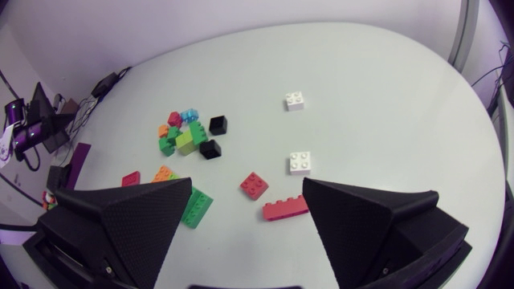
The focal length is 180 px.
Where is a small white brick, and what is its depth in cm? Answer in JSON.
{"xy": [299, 157], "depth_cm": 27.8}
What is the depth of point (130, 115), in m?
0.557
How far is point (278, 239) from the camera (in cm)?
23.4
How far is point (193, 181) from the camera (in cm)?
33.0
